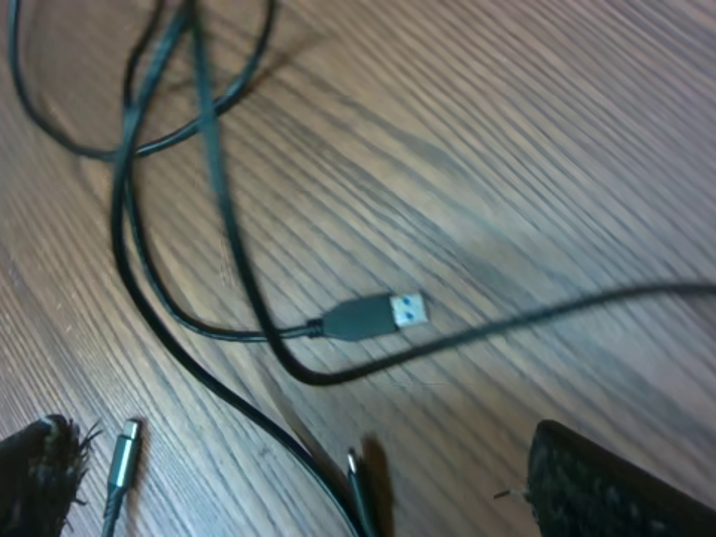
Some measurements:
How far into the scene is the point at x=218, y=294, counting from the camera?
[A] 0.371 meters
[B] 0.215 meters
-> [B]
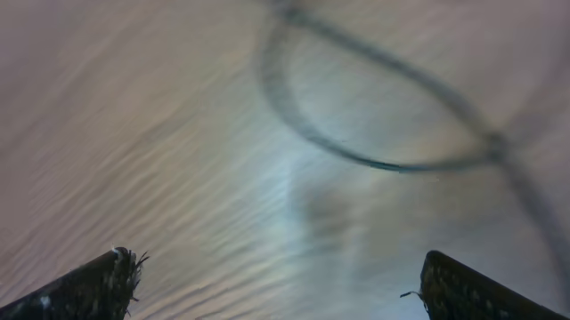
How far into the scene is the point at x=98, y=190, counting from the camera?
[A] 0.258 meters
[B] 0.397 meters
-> [A]
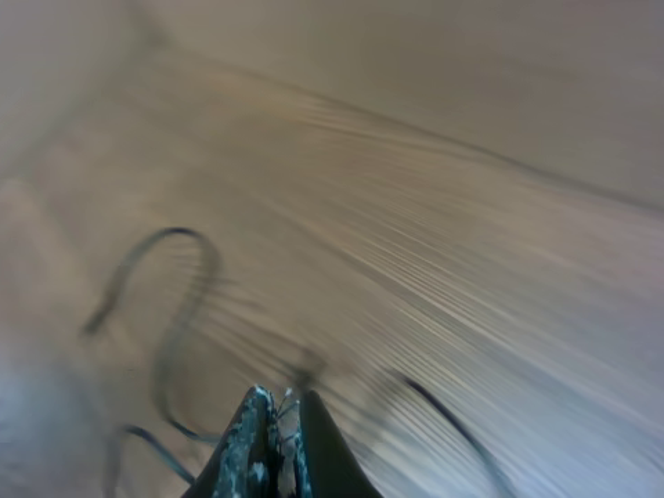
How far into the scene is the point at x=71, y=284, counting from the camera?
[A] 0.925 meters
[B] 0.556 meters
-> [B]
